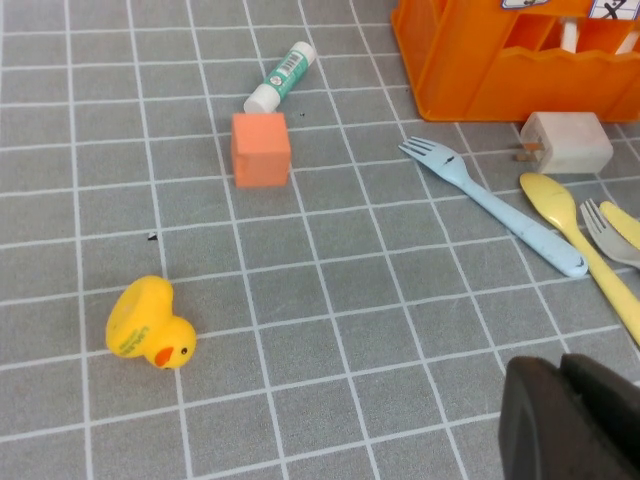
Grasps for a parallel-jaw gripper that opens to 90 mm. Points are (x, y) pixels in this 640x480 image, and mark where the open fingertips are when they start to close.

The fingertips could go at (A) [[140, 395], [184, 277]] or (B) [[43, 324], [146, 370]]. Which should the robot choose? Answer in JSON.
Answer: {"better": "A", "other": "slips"}

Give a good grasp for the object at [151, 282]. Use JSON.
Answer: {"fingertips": [[87, 343], [210, 320]]}

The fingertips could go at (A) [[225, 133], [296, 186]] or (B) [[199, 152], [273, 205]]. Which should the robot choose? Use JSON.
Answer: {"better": "A", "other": "slips"}

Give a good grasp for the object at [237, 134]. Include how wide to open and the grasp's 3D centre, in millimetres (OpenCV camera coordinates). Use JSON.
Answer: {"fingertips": [[216, 161], [298, 159]], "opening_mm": 59, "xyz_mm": [-42, -63, 435]}

